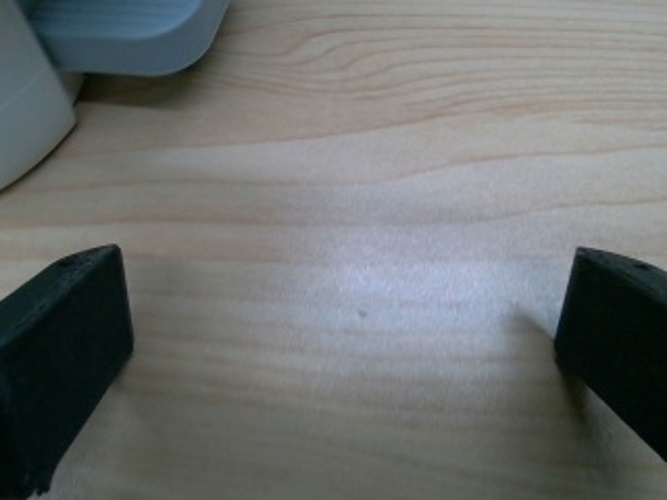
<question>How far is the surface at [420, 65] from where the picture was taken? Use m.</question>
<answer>About 0.136 meters.</answer>
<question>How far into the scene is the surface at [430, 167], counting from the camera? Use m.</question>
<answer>About 0.121 meters.</answer>
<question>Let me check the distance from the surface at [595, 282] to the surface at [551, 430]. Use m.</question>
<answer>About 0.035 meters.</answer>
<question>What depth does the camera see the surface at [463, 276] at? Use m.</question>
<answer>About 0.109 meters.</answer>
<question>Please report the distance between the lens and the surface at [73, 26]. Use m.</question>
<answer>About 0.101 meters.</answer>
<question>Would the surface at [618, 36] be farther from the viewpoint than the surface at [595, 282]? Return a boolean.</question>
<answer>True</answer>
